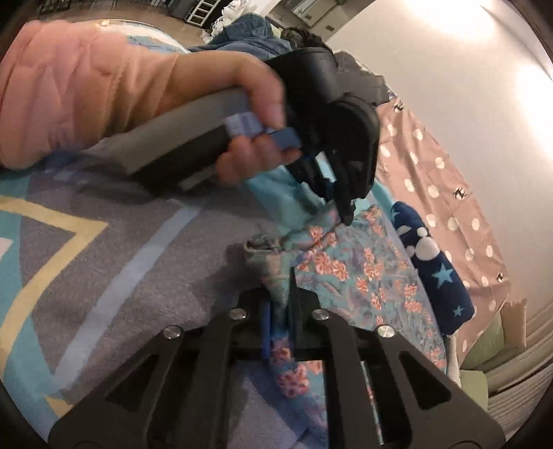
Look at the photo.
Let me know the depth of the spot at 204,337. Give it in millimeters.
61 millimeters
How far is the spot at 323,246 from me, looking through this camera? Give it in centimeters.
15.1 centimeters
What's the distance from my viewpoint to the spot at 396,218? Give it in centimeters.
48.9 centimeters
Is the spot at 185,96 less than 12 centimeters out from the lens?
Yep
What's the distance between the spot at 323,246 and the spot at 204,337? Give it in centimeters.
10.9 centimeters
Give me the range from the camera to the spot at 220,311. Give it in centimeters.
8.7 centimeters
